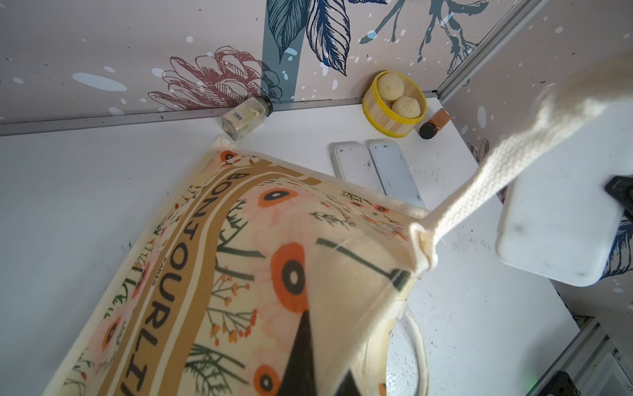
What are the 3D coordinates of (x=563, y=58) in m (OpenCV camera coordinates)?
(0.599, -0.303, 0.533)

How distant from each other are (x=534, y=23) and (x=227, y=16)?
0.746 meters

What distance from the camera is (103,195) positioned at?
357 mm

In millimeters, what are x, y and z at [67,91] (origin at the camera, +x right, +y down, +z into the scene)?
(-413, -159, 369)

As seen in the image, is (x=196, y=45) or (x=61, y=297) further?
(x=196, y=45)

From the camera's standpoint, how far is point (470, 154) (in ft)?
2.261

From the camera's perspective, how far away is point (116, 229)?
0.344 m

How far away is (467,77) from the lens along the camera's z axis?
0.725 meters

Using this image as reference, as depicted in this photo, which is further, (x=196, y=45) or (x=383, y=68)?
(x=383, y=68)

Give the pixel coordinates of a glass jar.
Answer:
[245, 118]

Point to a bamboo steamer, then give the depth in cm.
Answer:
[394,113], 55.3 cm

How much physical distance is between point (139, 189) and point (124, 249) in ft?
0.312

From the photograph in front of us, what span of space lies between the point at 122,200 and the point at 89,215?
44 millimetres

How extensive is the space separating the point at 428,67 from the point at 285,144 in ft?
1.697

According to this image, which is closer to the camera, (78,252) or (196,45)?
(78,252)

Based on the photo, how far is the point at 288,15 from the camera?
40.6 cm

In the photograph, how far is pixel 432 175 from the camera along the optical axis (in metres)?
0.605

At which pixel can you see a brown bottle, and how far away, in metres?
[434,122], 0.627 metres

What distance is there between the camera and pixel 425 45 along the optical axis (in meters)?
0.597

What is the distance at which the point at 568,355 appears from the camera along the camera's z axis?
1.682 ft
